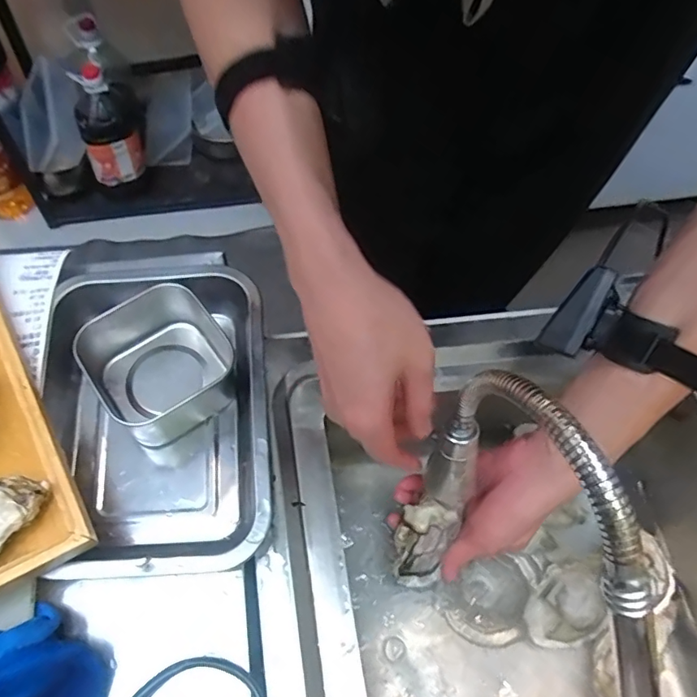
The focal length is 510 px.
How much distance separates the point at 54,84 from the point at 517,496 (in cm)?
161.8

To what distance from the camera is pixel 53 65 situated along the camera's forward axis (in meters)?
1.435

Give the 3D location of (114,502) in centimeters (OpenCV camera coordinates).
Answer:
(-18.4, 12.1, 36.2)

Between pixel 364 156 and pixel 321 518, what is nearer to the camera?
pixel 321 518

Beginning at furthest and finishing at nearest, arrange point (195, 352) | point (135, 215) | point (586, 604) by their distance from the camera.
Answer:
point (135, 215) → point (586, 604) → point (195, 352)

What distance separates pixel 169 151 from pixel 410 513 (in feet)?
4.709

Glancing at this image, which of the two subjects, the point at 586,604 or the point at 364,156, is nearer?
the point at 586,604

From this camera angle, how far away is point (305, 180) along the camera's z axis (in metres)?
0.328

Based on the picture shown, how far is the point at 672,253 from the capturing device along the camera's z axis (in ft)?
1.334

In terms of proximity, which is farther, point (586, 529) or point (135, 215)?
point (135, 215)

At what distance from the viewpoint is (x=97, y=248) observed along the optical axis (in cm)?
145.4

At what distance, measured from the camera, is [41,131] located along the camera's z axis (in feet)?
5.043

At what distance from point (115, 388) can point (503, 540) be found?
35.5 centimetres

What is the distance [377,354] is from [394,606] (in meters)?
0.275

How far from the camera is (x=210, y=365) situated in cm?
43.8

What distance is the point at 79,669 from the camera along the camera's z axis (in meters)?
0.283

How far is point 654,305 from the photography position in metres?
0.404

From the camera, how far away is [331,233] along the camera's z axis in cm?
32.3

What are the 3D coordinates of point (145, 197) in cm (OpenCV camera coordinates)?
(-61.2, -43.8, 151.7)

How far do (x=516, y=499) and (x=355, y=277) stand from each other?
0.819ft

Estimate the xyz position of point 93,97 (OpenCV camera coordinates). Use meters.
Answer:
(-0.655, -0.627, 1.311)

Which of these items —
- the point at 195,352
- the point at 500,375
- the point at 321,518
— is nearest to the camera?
the point at 500,375

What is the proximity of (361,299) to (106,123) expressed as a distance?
1.313m
